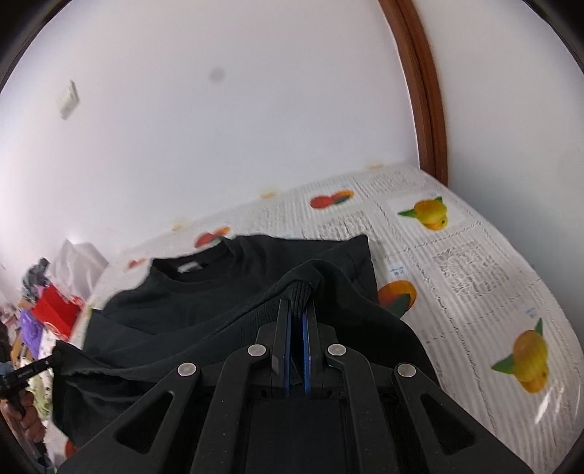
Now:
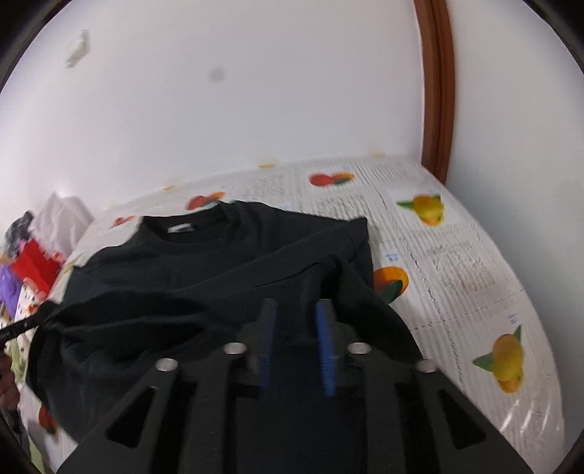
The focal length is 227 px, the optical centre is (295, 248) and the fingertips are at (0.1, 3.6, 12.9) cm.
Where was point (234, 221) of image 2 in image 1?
[238, 255]
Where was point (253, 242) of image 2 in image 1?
[258, 273]
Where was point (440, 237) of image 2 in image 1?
[446, 240]
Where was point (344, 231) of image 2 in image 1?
[343, 251]
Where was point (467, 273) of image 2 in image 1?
[478, 274]
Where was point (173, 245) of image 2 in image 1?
[184, 284]
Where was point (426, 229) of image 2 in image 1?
[431, 235]
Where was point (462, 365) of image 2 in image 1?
[480, 372]
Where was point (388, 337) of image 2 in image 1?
[394, 351]
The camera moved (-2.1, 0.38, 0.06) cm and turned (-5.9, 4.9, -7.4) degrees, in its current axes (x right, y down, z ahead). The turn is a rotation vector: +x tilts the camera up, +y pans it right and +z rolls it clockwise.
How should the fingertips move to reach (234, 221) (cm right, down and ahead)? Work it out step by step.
Same point in image 1: (238, 255)
Lens distortion: small
With the camera's turn undone = (238, 255) rotated by (5.9, -4.9, 7.4) degrees = (218, 223)
Disparity in x = 218 - 234 = -16 px
Pixels from centre = 218 - 295 = -77 px
Depth = (focal length * move right - pixels from centre * move ahead) / disparity = (227 * (-2.1) - (-77) * 0.06) / (-16) = (-476.7 - (-4.62)) / (-16) = -472.08 / (-16) = 29.5 cm
Right of the camera: about -8.1 cm
Down from the camera: about -3.6 cm
From the fingertips = (right, down, depth) - fingertips = (-8.1, -3.6, 29.5) - (0.1, 3.6, 12.9) = (-8.2, -7.2, 16.6) cm
If I closed now, would that point be between the fingertips? no
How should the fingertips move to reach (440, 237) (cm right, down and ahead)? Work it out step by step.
Same point in image 1: (446, 240)
Lens distortion: large, but it has little effect on this depth
With the camera's turn undone = (446, 240) rotated by (5.9, -4.9, 7.4) degrees = (421, 235)
Disparity in x = 421 - 440 = -19 px
Pixels from centre = 421 - 295 = 126 px
Depth = (focal length * move right - pixels from centre * move ahead) / disparity = (227 * (-2.1) - 126 * 0.06) / (-19) = (-476.7 - 7.56) / (-19) = -484.26 / (-19) = 25.5 cm
Right of the camera: about 19.2 cm
Down from the camera: about -1.5 cm
From the fingertips = (right, down, depth) - fingertips = (19.2, -1.5, 25.5) - (0.1, 3.6, 12.9) = (19.1, -5.1, 12.6) cm
If I closed now, would that point be between the fingertips? no
